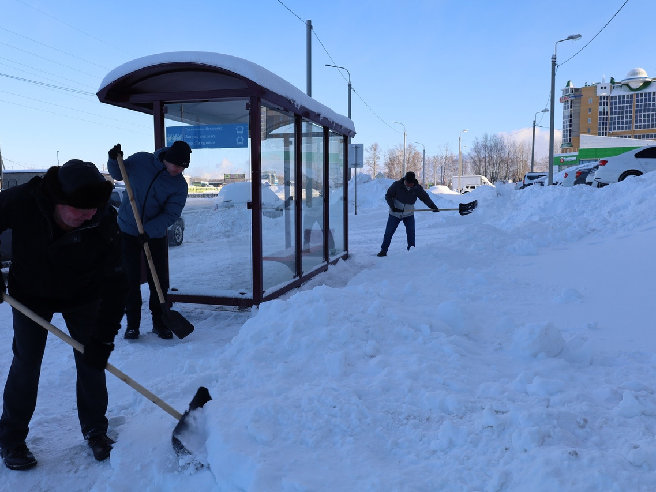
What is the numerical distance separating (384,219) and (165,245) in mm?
13881

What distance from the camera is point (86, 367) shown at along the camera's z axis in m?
2.78

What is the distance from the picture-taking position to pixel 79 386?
2.85 m

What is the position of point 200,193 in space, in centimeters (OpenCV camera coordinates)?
(-141, -58, 558)

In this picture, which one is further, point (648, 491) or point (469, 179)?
point (469, 179)

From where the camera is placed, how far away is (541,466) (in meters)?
2.15

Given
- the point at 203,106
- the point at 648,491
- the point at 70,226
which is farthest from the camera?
the point at 203,106

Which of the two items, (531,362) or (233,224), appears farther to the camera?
(233,224)

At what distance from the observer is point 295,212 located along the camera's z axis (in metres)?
6.56

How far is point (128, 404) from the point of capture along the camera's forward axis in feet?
11.2

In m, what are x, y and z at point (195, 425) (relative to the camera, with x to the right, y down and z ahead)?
(-0.71, 0.96, 2.69)

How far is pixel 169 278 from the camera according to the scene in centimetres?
568

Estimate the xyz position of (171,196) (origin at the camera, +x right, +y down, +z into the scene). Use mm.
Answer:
(-1452, -456, 4681)

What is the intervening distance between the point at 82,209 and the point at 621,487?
8.40 feet

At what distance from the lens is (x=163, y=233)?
4.90m

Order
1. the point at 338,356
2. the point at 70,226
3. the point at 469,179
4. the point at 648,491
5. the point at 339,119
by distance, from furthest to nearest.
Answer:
the point at 469,179 → the point at 339,119 → the point at 338,356 → the point at 70,226 → the point at 648,491

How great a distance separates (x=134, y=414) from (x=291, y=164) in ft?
12.7

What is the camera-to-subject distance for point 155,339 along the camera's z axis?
4.87 metres

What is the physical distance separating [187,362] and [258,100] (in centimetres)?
271

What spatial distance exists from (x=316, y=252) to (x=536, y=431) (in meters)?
5.46

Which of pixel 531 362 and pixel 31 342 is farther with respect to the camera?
pixel 531 362

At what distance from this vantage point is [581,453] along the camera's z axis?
2249 millimetres

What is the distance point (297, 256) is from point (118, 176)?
2705mm
